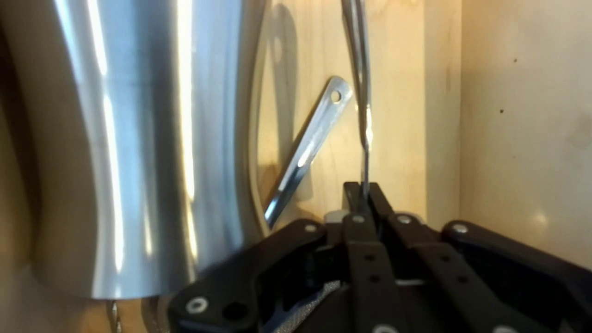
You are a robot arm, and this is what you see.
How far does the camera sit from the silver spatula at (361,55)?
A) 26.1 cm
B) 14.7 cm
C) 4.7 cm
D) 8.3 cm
B

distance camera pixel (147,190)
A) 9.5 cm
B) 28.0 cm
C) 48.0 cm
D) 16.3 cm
A

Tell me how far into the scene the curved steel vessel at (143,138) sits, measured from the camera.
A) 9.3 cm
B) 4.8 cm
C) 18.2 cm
A

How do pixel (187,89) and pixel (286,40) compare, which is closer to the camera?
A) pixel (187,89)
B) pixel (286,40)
A

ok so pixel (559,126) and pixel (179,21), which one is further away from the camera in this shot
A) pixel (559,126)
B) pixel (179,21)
A

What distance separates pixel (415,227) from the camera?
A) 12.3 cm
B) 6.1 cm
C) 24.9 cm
A

